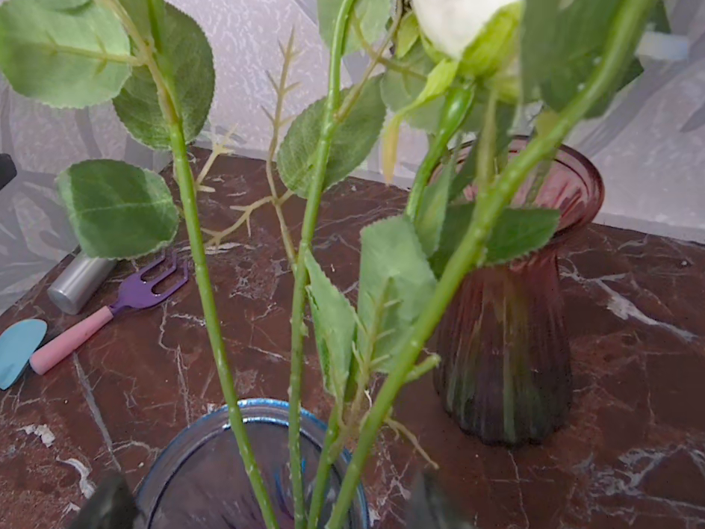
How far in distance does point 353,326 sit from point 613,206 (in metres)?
0.53

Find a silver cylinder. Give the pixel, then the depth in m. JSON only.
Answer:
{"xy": [79, 281], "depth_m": 0.602}

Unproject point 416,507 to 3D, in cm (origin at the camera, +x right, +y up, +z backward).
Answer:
(1.0, -3.8, -9.5)

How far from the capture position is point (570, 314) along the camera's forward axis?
0.52 m

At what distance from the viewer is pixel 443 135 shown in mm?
151

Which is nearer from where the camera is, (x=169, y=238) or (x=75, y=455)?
(x=169, y=238)

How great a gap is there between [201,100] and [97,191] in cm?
4.8

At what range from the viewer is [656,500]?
0.41 metres

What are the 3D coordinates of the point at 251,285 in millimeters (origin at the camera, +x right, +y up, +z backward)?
(-126, -22, -605)

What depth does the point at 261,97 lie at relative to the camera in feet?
2.48

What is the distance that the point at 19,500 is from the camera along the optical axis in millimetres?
457

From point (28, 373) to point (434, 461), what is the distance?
46.0 centimetres

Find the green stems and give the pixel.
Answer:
[296,378]

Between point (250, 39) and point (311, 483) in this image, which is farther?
point (250, 39)

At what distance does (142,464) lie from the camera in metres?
0.47

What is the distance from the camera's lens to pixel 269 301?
58.1cm

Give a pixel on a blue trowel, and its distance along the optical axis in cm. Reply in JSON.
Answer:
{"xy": [11, 354], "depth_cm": 55.8}

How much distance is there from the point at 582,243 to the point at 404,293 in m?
0.48

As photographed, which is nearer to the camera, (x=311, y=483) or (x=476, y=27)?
(x=476, y=27)

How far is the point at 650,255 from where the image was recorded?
21.95 inches
